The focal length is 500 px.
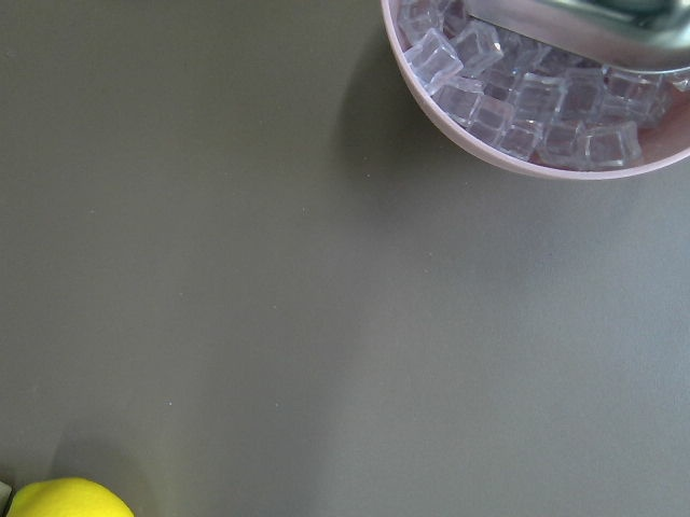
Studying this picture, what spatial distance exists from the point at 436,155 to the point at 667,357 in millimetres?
199

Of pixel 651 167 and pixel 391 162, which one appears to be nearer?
pixel 651 167

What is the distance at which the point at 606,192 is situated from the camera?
32.8 cm

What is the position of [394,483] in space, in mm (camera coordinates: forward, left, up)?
(323, -31, -147)

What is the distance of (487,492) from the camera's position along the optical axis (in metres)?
0.321

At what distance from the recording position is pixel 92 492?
300 mm

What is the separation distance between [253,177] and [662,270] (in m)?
0.275

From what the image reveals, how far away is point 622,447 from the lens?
1.049 feet

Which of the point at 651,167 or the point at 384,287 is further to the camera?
the point at 384,287

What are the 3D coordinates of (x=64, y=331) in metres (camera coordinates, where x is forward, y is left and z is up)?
(0.334, 0.189, -0.050)

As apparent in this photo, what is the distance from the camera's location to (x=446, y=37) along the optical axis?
0.278 metres

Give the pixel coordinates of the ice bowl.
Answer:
(518,161)

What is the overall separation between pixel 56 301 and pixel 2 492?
0.129 metres

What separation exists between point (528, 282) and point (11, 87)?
375 millimetres

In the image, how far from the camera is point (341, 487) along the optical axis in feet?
1.065

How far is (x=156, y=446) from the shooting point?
1.081ft

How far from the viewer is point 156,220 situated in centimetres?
33.6

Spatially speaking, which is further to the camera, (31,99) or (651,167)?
(31,99)
